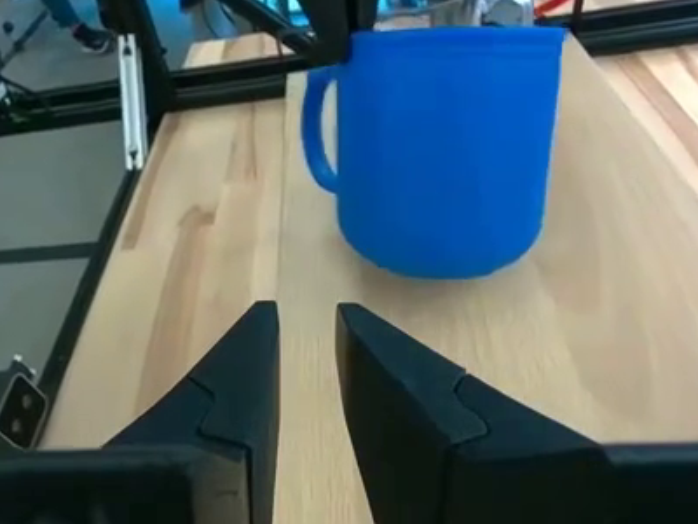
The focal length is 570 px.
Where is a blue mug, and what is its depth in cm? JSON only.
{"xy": [449, 89], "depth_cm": 19.4}
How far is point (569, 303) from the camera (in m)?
0.23
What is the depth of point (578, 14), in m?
0.63
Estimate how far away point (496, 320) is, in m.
0.23
